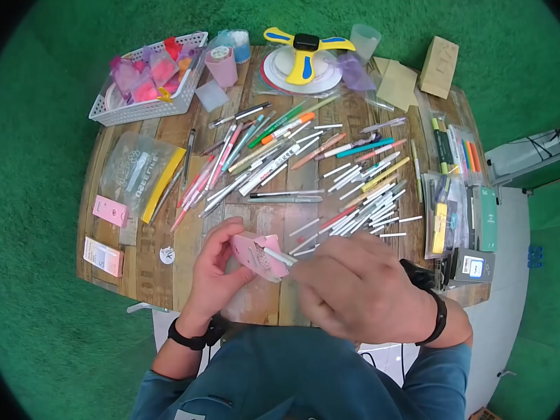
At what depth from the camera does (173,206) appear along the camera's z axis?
0.414 meters

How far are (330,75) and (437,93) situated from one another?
1.044 ft

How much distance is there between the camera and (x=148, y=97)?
1.376ft

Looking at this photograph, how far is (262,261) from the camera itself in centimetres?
24.9

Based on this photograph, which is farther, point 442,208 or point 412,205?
point 412,205

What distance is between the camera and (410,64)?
453mm

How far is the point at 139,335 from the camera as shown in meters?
0.814

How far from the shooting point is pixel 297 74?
1.241 feet

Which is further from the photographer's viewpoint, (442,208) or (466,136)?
(466,136)

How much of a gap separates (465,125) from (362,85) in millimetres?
354

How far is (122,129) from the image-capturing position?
0.446 metres

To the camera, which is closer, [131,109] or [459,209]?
[459,209]

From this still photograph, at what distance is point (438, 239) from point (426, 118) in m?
0.319

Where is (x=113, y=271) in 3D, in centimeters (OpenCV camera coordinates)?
(-38.4, 13.9, 37.2)

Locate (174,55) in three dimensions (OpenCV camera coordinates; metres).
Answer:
(-0.295, -0.426, 0.428)

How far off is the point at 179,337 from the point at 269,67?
1.955 ft

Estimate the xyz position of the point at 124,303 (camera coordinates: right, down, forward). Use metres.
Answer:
(-0.796, 0.465, 0.809)

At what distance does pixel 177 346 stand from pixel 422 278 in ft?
1.229

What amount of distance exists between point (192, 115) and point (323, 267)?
1.540 feet

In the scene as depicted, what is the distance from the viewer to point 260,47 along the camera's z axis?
1.579 feet

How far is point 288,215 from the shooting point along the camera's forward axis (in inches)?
15.92
